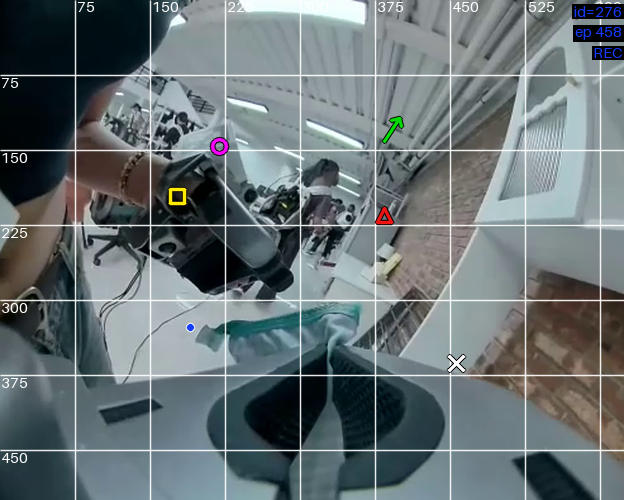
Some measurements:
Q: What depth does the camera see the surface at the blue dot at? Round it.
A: 1.2 meters
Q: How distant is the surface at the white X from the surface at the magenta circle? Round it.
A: 0.7 meters
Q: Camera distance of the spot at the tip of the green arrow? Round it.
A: 2.4 meters
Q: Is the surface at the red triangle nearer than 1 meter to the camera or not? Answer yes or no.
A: No
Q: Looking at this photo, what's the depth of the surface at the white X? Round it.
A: 0.4 meters
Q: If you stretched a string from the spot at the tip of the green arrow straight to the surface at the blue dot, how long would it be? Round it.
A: 3.6 meters
